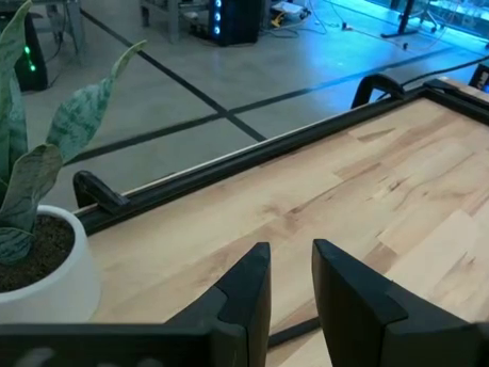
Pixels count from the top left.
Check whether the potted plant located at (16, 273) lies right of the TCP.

No

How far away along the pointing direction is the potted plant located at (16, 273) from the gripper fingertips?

4.5 inches

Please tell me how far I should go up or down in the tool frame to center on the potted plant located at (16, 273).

Down 3.2 inches

